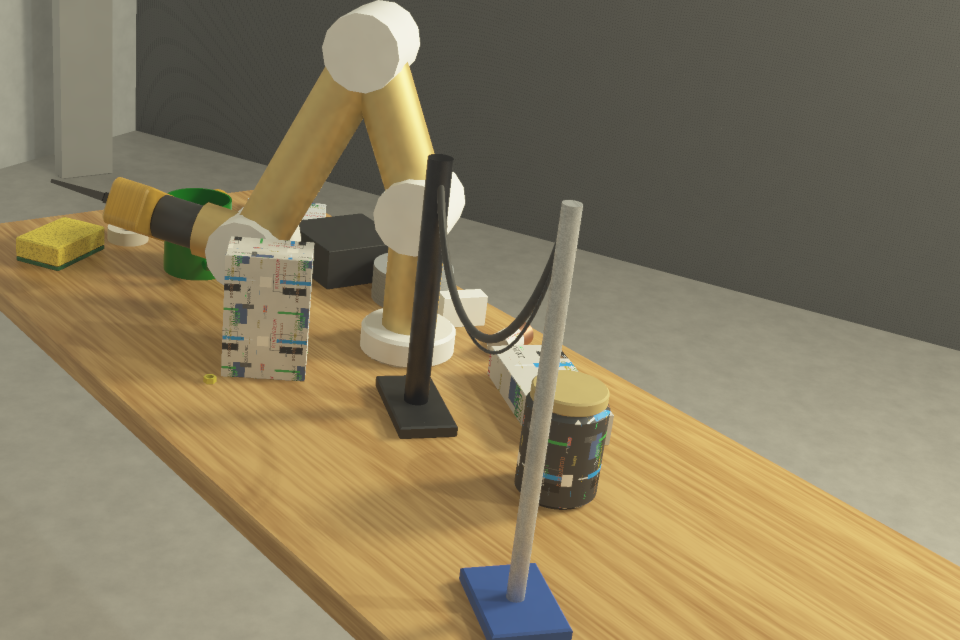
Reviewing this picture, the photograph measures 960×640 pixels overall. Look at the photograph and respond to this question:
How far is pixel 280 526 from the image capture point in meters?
1.246

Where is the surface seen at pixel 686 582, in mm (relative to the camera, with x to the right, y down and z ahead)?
(195, 248, 1235)

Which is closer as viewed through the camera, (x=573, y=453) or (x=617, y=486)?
(x=573, y=453)

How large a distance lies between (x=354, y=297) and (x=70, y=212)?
2705mm

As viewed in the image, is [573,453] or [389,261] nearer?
[573,453]

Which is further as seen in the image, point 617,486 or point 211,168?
point 211,168

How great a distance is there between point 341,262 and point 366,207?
2814 mm

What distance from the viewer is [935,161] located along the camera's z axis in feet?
12.541

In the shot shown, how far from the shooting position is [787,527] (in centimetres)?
134.8

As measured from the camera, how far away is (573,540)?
1.281 meters

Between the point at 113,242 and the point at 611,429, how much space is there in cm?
81.1

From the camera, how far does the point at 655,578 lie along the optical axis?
1.236m

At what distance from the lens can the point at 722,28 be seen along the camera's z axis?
3977 millimetres

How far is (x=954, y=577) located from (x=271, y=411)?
73.5 cm

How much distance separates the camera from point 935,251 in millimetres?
3903

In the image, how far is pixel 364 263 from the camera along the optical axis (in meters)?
1.811

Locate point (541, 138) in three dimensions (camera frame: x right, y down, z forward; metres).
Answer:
(0.205, -0.604, 4.358)
